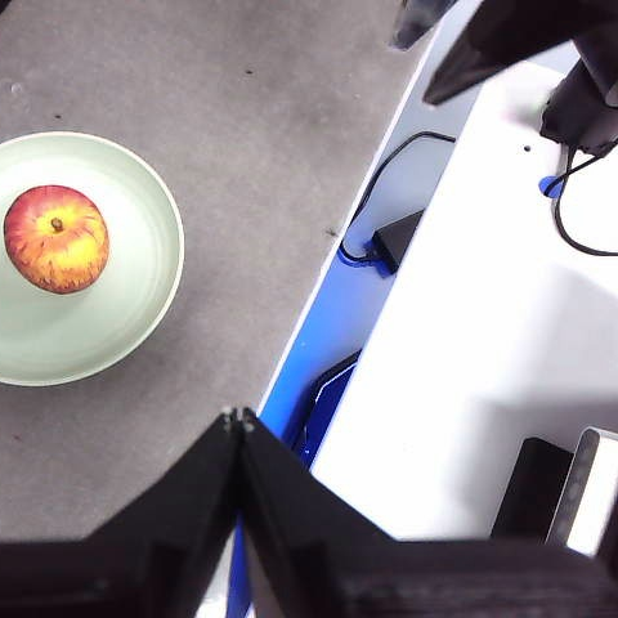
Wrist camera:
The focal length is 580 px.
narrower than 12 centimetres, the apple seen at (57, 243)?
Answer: Yes
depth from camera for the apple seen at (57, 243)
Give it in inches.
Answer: 16 inches
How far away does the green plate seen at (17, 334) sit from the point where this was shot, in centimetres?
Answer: 44 centimetres
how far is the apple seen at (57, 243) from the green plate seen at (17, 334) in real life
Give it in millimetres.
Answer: 82 millimetres
